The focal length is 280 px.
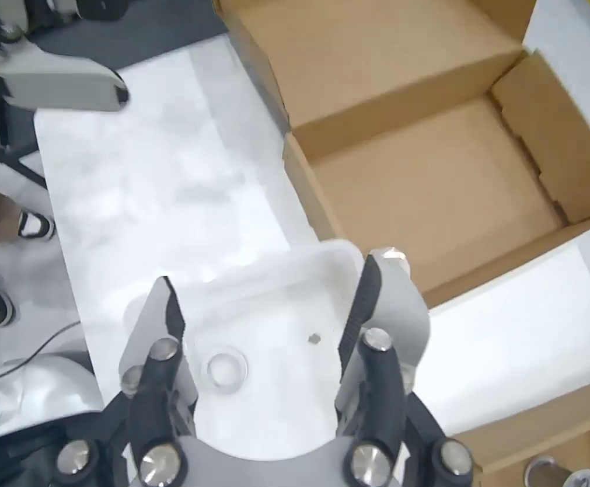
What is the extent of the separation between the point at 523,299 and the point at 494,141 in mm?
201

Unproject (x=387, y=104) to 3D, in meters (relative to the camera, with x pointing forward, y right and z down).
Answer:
(0.319, 0.102, -0.152)

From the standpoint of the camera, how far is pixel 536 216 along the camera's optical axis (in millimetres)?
345

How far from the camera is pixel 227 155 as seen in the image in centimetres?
34.7

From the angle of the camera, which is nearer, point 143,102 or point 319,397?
point 319,397

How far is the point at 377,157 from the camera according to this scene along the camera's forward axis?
1.160ft

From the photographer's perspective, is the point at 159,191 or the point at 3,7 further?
the point at 159,191

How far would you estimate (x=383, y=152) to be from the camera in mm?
356

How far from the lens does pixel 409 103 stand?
332 millimetres

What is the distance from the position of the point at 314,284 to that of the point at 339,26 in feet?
1.02

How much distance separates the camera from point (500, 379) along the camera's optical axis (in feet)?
1.00

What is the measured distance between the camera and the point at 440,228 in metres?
0.34

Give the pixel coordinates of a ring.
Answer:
[226,369]

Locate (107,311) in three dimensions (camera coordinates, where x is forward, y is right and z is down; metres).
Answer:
(0.296, -0.211, 0.078)

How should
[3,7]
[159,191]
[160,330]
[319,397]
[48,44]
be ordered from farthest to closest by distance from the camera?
[48,44]
[159,191]
[319,397]
[3,7]
[160,330]

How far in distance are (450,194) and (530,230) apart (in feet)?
0.34

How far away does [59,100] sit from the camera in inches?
4.73

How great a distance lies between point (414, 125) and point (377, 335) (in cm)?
35.6
